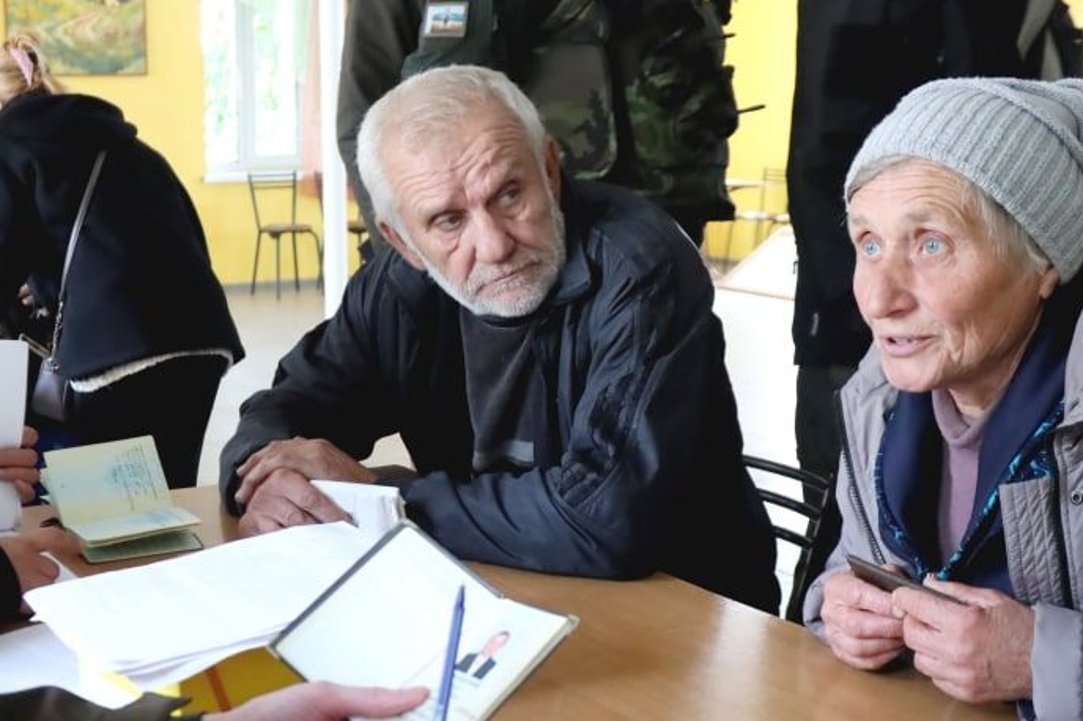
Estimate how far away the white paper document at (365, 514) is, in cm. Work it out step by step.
Opposite edges: (320, 480), (376, 539)
Actual size ≈ 10.7 cm
Size in pixels = √((376 - 320)² + (539 - 480)²) = 81 px
Focal length ≈ 1530 px
Depth = focal length × actual size / size in pixels = 1530 × 10.7 / 81 = 202.1 cm
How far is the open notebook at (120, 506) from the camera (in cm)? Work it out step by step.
Opposite edges: (45, 455), (198, 547)
Actual size ≈ 24.1 cm
Size in pixels = √((198 - 45)² + (547 - 455)²) = 179 px
Depth = focal length × actual size / size in pixels = 1530 × 24.1 / 179 = 206.0 cm
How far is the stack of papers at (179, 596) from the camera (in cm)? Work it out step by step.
Opposite edges: (37, 620), (375, 542)
Actual size ≈ 35.5 cm
Size in pixels = √((375 - 37)² + (620 - 542)²) = 347 px
Depth = focal length × actual size / size in pixels = 1530 × 35.5 / 347 = 156.5 cm
